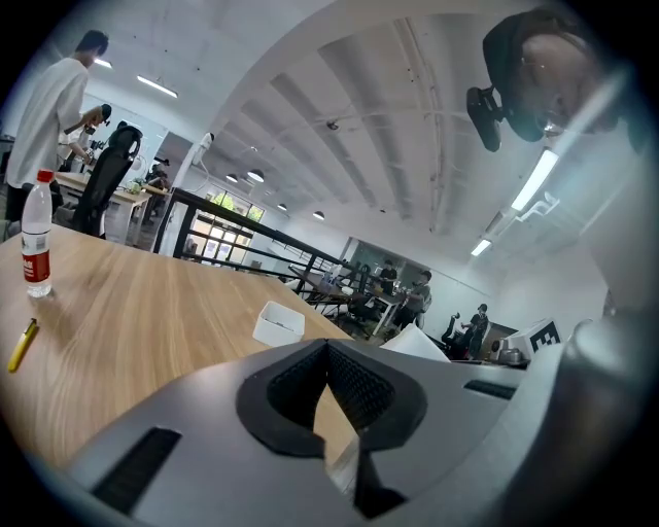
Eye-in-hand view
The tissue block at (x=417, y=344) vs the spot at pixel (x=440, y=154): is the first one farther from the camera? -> No.
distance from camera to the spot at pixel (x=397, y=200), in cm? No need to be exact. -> 416 cm.
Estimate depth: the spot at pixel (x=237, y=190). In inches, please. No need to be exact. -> 211 in.
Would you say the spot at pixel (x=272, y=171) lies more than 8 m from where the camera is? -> No.
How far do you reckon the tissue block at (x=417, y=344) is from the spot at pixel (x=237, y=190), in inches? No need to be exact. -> 277 in.
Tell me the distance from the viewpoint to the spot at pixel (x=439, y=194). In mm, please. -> 2807 mm.
